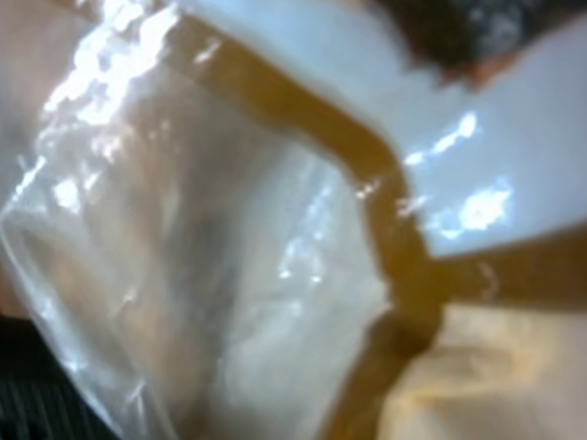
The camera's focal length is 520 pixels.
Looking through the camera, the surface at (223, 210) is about 9.9 cm away.
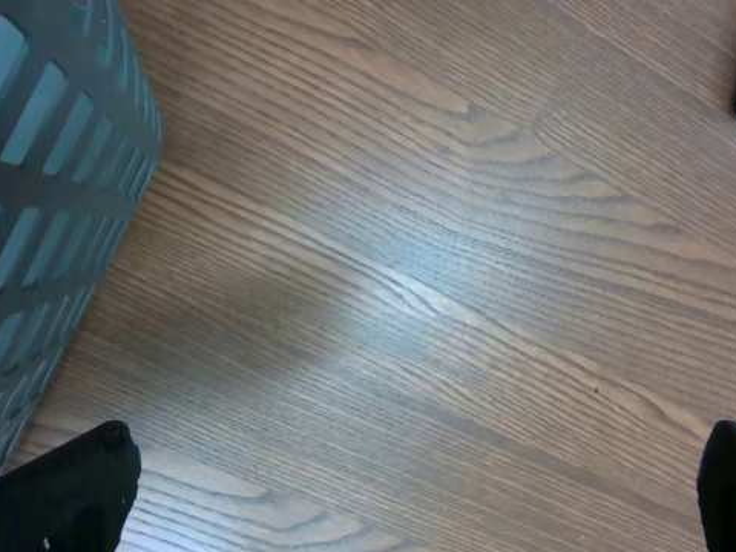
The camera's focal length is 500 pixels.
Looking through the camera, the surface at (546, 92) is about 33.8 cm away.
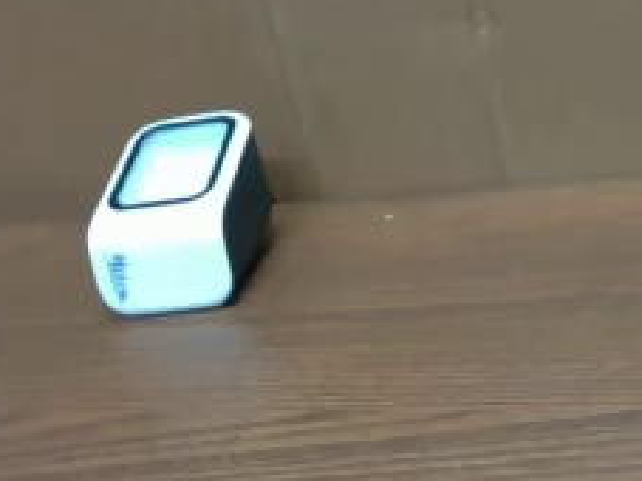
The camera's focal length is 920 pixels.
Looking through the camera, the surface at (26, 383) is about 56.9 cm away.
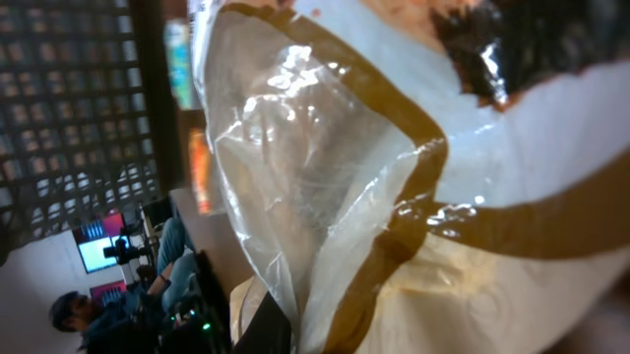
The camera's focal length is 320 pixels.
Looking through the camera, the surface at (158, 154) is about 52.5 cm away.
